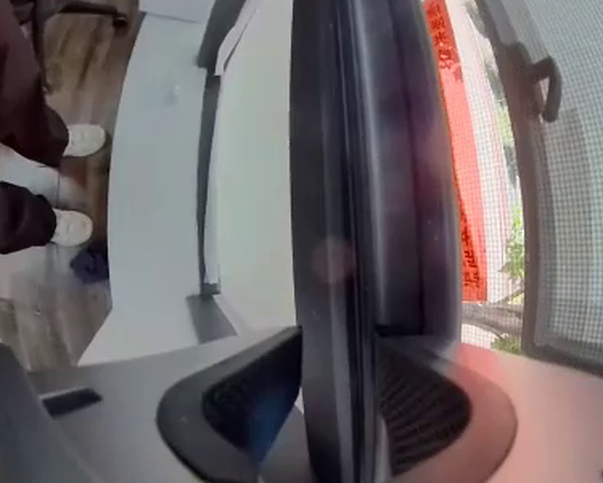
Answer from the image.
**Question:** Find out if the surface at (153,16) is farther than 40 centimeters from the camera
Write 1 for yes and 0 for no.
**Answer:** 1

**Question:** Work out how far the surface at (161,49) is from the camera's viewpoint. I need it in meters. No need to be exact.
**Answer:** 0.72 meters.

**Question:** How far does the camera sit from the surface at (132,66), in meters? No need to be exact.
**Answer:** 0.69 meters.

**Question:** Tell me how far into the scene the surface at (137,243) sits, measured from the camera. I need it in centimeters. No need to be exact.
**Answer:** 74 centimeters.

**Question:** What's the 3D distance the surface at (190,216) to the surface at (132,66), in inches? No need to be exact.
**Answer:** 24 inches.

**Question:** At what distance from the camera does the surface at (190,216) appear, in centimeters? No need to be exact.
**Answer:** 81 centimeters.

